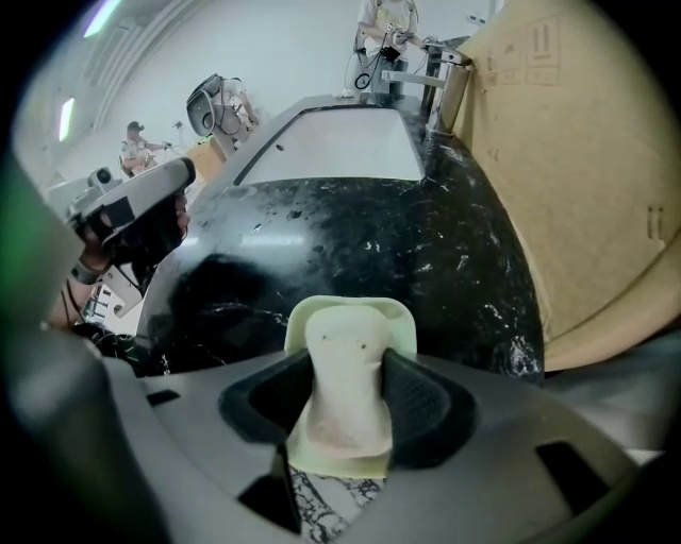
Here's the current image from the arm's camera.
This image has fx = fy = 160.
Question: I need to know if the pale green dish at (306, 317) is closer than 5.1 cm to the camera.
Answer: No.

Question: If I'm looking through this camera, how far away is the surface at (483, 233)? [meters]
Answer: Estimated at 0.144 m.

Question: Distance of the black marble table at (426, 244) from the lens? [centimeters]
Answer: About 14.2 cm.

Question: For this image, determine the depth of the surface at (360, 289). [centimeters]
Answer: That's 13.0 cm.

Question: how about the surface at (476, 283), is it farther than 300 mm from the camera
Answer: No.

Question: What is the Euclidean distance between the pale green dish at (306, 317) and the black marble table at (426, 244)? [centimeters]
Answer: ~12.3 cm

